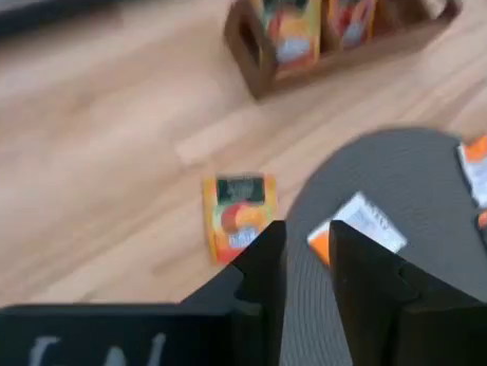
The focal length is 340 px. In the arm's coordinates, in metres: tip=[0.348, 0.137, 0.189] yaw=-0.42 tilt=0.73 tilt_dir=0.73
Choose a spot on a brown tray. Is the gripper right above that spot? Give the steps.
Brown tray: pixel (406, 10)
Spot straight below the gripper: (211, 269)
Error right in the picture ~ 0.209 m
Error up in the picture ~ 0.302 m
Picture right, in the arm's axes = (cos(yaw), sin(yaw)) = (cos(-0.42), sin(-0.42)) = (0.913, -0.408)
Picture up, in the arm's axes = (-sin(yaw), cos(yaw)) = (0.408, 0.913)
Move = error right * picture right + error up * picture up = 0.209 * (0.913, -0.408) + 0.302 * (0.408, 0.913) = (0.314, 0.190) m
Goal = tip + move = (0.348, 0.137) + (0.314, 0.190) = (0.662, 0.327) m
Distance to move = sqrt(0.314**2 + 0.190**2) = 0.367 m
Lined up (within 0.02 m)? 0.367 >= 0.02, so no
